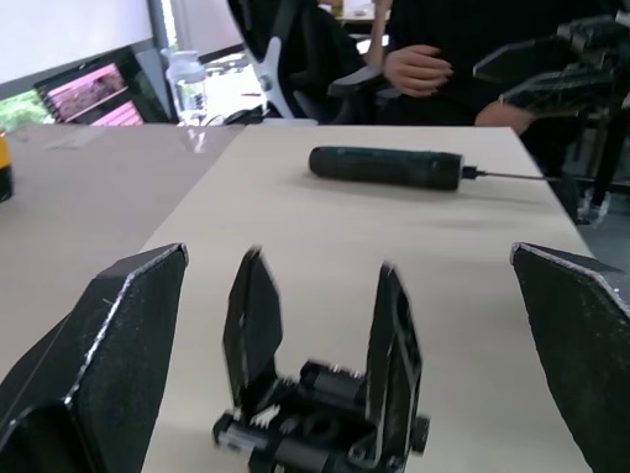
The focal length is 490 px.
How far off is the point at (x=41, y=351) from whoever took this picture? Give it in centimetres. 6.4
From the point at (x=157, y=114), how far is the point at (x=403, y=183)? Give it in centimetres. 77.8
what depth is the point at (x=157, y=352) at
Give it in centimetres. 8.3
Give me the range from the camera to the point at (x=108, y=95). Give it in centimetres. 97.6
